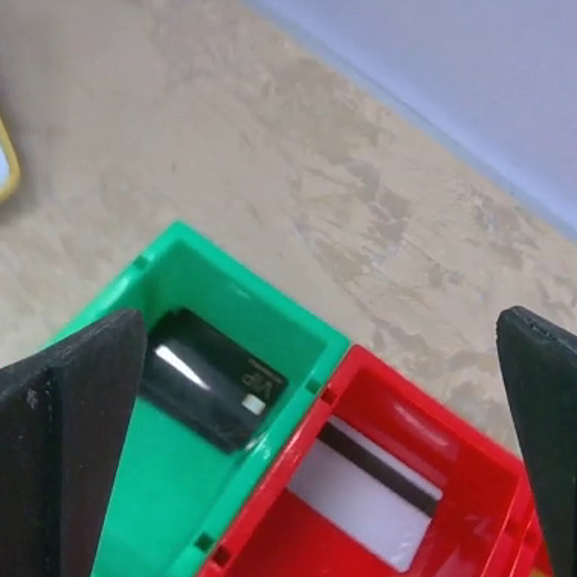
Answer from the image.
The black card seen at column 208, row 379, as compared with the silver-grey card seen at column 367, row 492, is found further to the left in the image.
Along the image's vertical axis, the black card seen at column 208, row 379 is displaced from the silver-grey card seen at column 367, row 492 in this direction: up.
